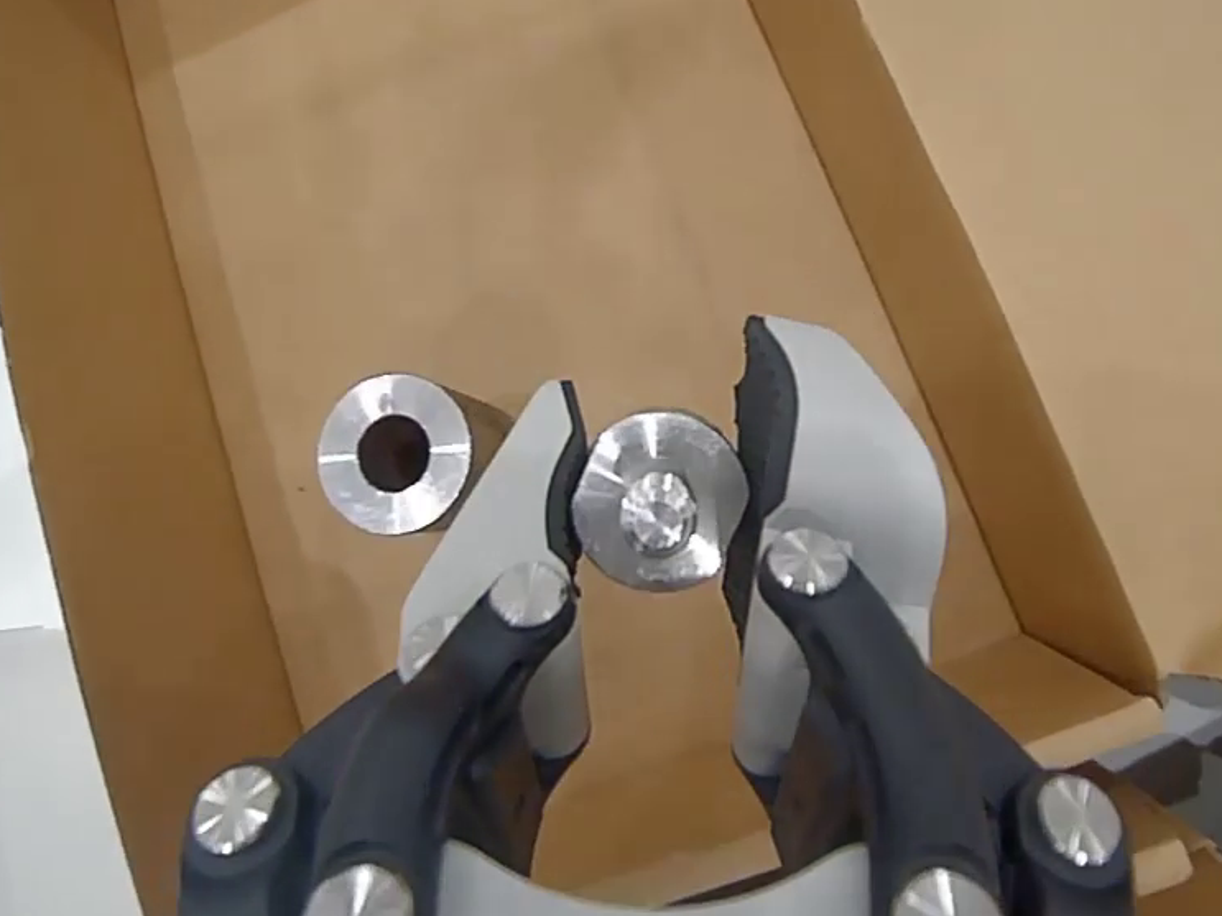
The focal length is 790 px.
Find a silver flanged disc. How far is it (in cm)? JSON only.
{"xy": [660, 494], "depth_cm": 10.7}
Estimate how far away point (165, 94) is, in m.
0.260
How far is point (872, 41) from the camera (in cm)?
16.5
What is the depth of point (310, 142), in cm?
25.1
